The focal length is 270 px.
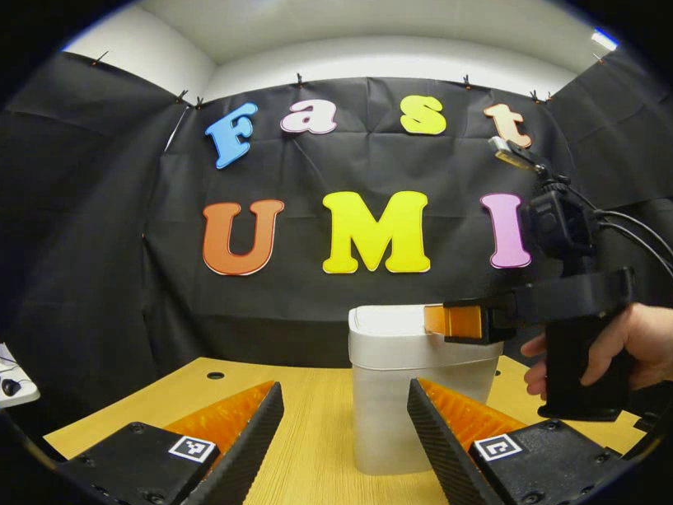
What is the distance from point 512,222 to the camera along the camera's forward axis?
2.422ft

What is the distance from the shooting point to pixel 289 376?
651mm

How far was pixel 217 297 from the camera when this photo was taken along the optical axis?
2.621 ft

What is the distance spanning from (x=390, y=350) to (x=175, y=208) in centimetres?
97.3

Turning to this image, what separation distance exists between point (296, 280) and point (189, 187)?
60.0 centimetres

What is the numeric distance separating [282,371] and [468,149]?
1058 millimetres

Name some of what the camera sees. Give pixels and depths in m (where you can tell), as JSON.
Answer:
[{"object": "white desktop bin", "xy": [394, 409], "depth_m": 0.238}, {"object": "wooden table", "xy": [312, 483]}, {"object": "small side table", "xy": [3, 381]}]

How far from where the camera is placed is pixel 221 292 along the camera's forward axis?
80.1 centimetres

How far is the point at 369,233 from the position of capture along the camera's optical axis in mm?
802

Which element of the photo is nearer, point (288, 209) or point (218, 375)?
point (218, 375)

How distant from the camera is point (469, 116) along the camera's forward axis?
856 millimetres

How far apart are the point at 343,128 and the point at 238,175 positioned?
42.7 centimetres

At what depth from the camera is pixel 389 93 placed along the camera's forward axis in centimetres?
89.2

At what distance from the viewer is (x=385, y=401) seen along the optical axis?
0.240m

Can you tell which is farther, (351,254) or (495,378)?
(351,254)

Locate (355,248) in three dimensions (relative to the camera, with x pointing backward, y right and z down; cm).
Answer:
(-80.0, 5.7, -1.5)

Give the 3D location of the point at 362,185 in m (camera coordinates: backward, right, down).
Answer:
(-0.831, 0.081, -0.248)
